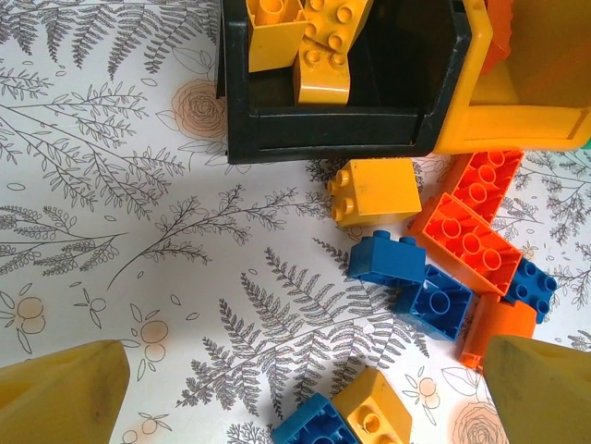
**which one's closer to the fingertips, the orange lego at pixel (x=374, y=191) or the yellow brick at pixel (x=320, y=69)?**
The orange lego

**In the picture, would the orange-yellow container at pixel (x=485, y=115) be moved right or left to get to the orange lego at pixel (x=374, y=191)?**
Left

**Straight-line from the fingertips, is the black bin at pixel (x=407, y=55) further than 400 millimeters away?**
Nope

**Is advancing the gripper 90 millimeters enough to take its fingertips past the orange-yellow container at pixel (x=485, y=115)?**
Nope

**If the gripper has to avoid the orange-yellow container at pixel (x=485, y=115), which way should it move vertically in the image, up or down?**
Down

